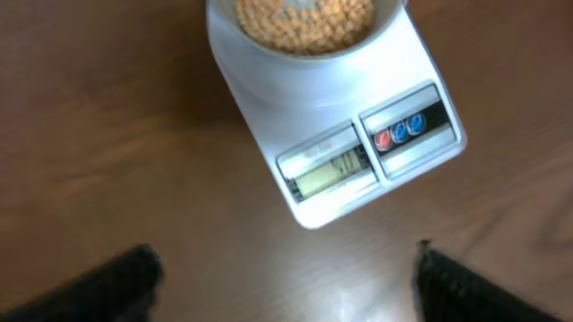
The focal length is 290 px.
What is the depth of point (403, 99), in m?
0.227
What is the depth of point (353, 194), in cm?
22.8
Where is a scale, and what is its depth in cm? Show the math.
Location: (349, 112)
Edge pixels: (247, 122), (419, 36)
Size in the image = sqrt((419 - 247)**2 + (122 - 36)**2) = 192 px
True size ~ 15.2 cm
Distance = focal length * true size / size in the image = 290 * 15.2 / 192 = 23.0 cm
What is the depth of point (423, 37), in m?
0.252
